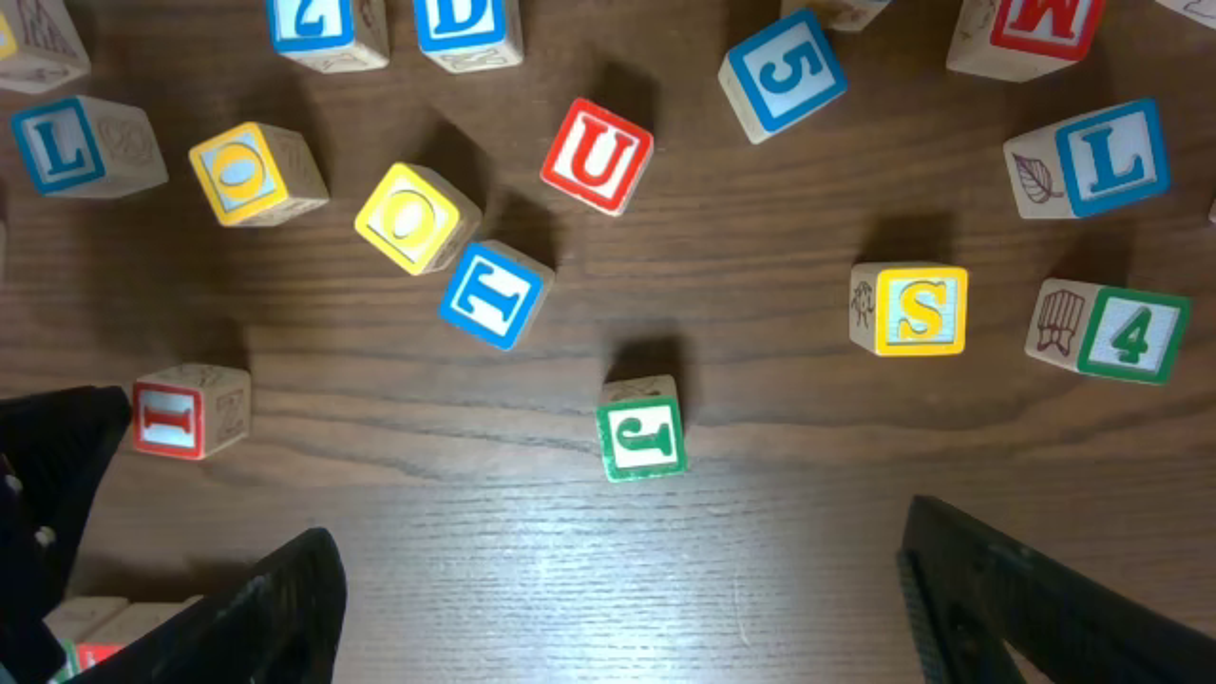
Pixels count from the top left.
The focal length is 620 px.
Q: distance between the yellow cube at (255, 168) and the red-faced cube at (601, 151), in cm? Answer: About 12.4 cm
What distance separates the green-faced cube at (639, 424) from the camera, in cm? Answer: About 22.5 cm
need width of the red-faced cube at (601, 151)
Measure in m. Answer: About 0.032 m
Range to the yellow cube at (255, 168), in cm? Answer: About 21.9 cm
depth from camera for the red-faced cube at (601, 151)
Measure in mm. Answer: About 208 mm
